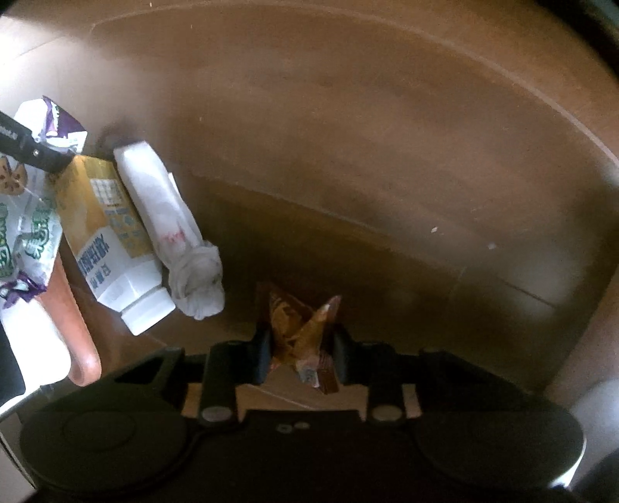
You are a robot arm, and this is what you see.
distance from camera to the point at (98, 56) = 0.124 m.
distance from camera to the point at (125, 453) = 0.038 m.
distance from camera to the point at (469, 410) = 0.053 m.
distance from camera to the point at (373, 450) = 0.045 m.
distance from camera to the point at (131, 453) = 0.038 m.
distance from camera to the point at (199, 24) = 0.112 m.
